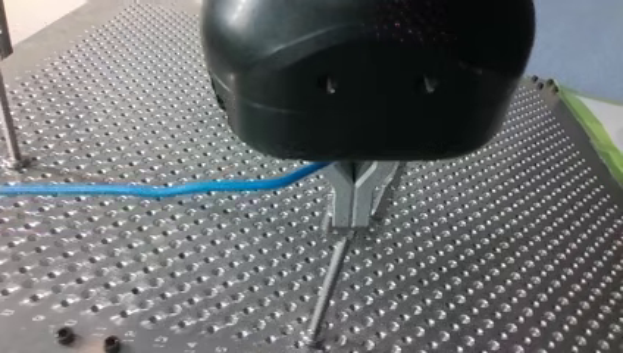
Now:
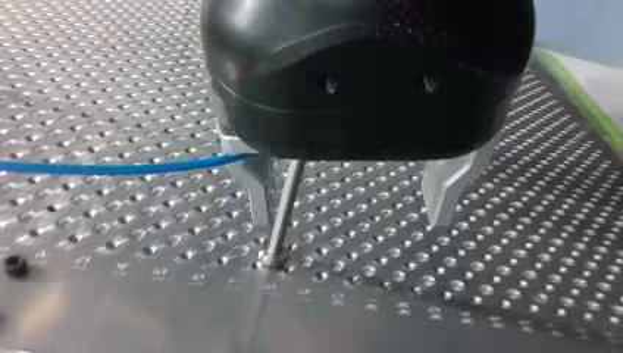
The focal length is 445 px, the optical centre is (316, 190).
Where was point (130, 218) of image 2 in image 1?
[197, 300]
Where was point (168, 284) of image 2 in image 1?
out of view
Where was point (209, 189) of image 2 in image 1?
[259, 268]
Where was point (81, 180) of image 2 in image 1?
[157, 262]
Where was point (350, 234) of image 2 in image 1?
[380, 313]
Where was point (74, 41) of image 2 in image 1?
[145, 121]
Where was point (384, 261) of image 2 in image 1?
[409, 340]
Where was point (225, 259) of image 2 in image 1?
[273, 339]
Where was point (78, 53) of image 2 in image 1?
[149, 134]
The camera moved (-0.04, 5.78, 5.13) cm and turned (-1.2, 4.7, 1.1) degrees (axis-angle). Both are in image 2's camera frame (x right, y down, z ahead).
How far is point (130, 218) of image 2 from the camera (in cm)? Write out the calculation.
Same point in image 1: (197, 300)
Lens distortion: small
Corrected for the turn = (197, 300) rotated by (1.2, -4.7, -1.1) degrees = (160, 295)
Disparity in y = 295 - 218 = 77 px
Pixels from centre = 295 - 190 = 105 px
Depth = (focal length · move down - pixels from centre · move ahead) / disparity = (445 · 5.78 - 105 · 5.13) / 77 = (2572.1 - 538.65) / 77 = 2033.45 / 77 = 26.4 cm
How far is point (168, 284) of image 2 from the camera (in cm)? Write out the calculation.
Same point in image 1: out of view, so can't triangulate
Depth ≈ 23.8 cm
